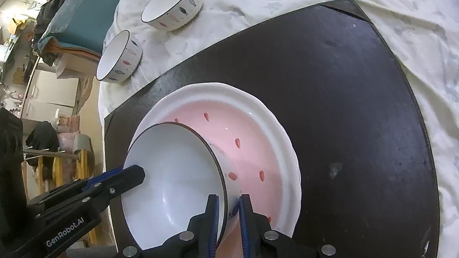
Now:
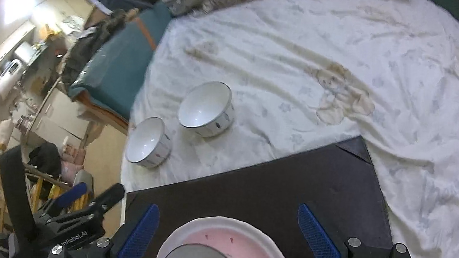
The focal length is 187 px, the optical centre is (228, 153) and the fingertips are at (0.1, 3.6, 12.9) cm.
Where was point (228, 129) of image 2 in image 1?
[197, 16]
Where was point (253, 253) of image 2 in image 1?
[236, 127]
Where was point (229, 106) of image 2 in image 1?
out of view
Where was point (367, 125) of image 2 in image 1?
out of view
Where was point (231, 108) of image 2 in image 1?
out of view
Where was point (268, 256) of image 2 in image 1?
[257, 124]
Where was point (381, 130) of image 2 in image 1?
out of view
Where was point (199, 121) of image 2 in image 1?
[161, 12]
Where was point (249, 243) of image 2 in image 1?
[229, 114]
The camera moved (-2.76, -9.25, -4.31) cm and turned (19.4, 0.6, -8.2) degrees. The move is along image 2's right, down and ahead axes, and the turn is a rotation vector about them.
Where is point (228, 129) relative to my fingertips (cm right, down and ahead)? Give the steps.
In image 1: (197, 16)
Lens distortion: too large to triangulate
Depth ≈ 34.9 cm
Right of the camera = (x − centre x) × depth / focal length = (228 − 228) × 34.9 / 187 = 0.0 cm
Down from the camera = (y − centre y) × depth / focal length = (129 − 153) × 34.9 / 187 = -4.5 cm
From the fingertips = (right, down, depth) − fingertips = (0.0, -4.5, 34.9) − (0.1, 3.6, 12.9) = (-0.1, -8.1, 22.0) cm
Between the fingers? no
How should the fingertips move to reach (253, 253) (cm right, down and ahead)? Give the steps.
In image 1: (236, 127)
Lens distortion: too large to triangulate
Depth ≈ 21.3 cm
Right of the camera ≈ 3.2 cm
Down from the camera ≈ 12.8 cm
From the fingertips = (right, down, depth) − fingertips = (3.2, 12.8, 21.3) − (0.1, 3.6, 12.9) = (3.1, 9.2, 8.4) cm
Between the fingers? no
